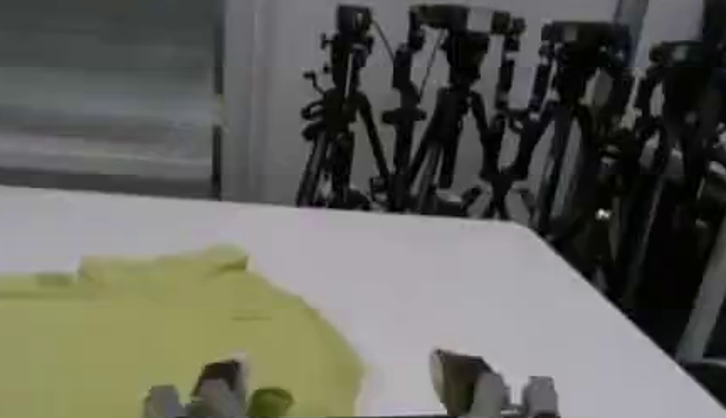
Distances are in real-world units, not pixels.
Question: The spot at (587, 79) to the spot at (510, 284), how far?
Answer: 89.6 centimetres.

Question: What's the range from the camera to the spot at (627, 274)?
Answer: 135.3 centimetres.

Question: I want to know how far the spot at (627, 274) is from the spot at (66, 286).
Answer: 126.1 centimetres.

